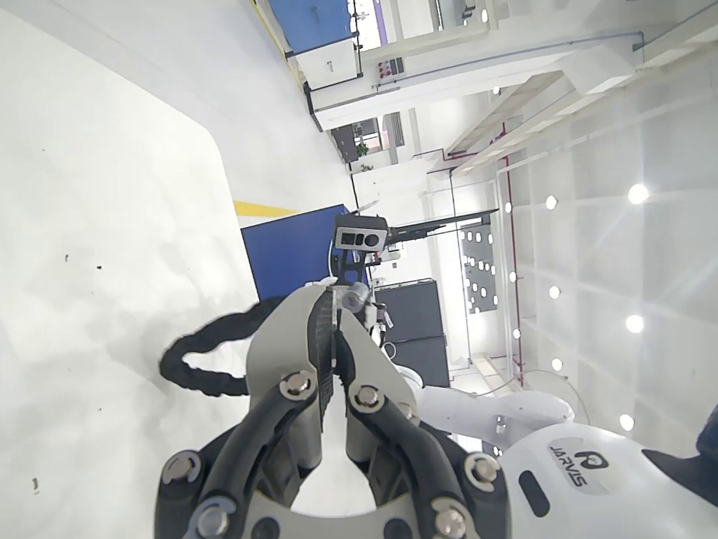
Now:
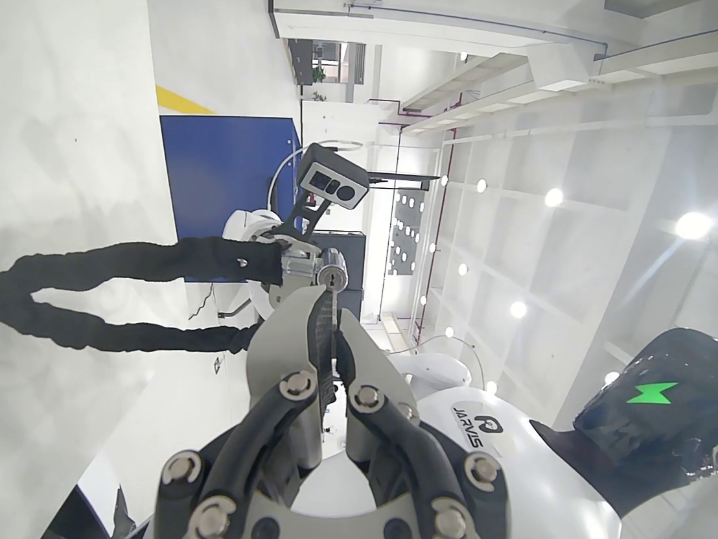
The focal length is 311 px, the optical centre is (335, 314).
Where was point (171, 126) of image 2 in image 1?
[251, 233]
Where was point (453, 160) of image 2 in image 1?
[512, 186]
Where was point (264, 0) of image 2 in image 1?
[305, 106]
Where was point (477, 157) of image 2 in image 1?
[538, 176]
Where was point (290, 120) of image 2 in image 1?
[341, 204]
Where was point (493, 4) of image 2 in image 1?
[511, 36]
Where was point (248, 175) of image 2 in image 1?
[314, 257]
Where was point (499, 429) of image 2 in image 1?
[604, 463]
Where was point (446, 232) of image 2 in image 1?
[524, 258]
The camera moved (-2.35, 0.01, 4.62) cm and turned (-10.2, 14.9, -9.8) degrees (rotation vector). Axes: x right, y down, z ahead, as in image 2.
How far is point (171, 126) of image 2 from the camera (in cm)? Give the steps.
Same point in image 1: (251, 233)
Lens distortion: too large to triangulate
Estimated depth: about 69.4 cm
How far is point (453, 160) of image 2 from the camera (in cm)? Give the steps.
Same point in image 1: (512, 186)
Lens distortion: small
Corrected for the turn = (512, 186) rotated by (10.2, -14.9, 9.8) degrees = (449, 161)
Shift in x = 449 - 453 = -4 px, too small to triangulate
Estimated depth: about 662.7 cm
